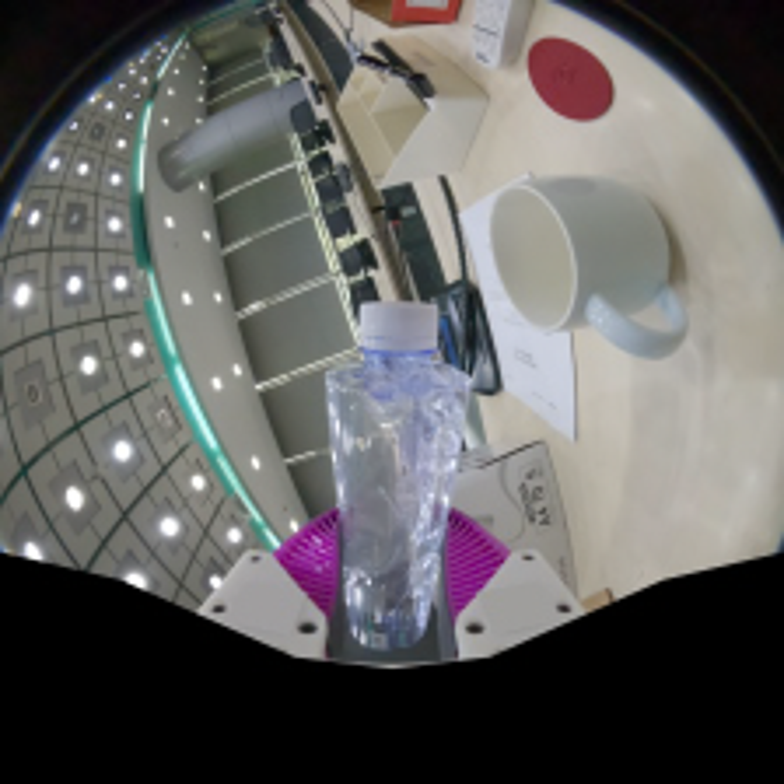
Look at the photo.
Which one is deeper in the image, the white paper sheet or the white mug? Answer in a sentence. Depth comparison of the white mug and the white paper sheet: the farther is the white paper sheet.
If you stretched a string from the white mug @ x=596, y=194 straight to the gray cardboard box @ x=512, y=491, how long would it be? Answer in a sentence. Taking depth into account, the white mug @ x=596, y=194 and the gray cardboard box @ x=512, y=491 are 37.5 centimetres apart.
